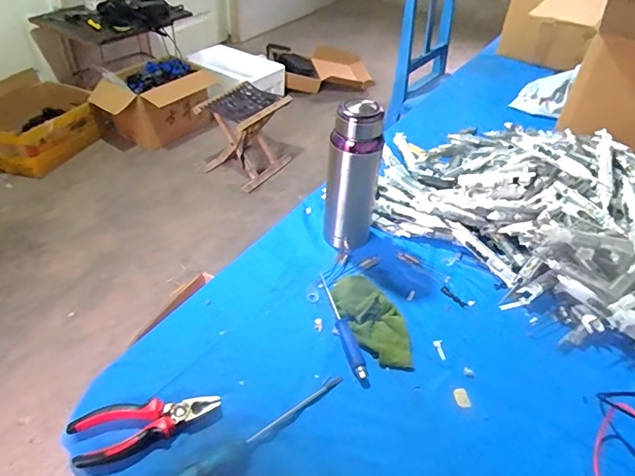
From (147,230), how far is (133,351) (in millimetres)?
1132

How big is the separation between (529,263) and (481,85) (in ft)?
2.498

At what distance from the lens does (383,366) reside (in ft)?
1.992

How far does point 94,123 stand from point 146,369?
1.764 meters

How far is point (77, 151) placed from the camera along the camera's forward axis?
2023 mm

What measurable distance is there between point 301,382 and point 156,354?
19.4 centimetres

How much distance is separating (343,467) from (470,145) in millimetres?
712

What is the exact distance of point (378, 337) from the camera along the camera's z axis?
63.6 cm

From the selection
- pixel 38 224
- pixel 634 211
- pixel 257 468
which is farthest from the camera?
pixel 38 224

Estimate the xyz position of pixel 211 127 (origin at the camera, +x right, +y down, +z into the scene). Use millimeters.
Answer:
(-496, -519, 2187)

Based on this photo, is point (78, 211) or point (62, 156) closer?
point (78, 211)

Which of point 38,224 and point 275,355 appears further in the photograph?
point 38,224

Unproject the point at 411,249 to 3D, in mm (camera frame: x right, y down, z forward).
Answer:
(159, 19, 786)

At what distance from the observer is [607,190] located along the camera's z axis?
69.7 cm

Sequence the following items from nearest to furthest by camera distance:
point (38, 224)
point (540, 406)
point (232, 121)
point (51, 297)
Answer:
point (540, 406), point (51, 297), point (38, 224), point (232, 121)

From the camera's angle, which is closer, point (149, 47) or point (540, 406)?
point (540, 406)

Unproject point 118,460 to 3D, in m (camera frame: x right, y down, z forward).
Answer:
(-0.216, 0.242, 0.506)

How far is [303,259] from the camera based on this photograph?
2.436 feet

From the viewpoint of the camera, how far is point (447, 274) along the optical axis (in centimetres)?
74.8

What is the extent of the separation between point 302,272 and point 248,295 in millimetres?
92

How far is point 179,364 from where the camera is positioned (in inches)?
23.51

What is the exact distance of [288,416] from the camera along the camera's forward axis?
550 millimetres

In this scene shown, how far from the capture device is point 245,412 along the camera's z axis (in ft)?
1.814
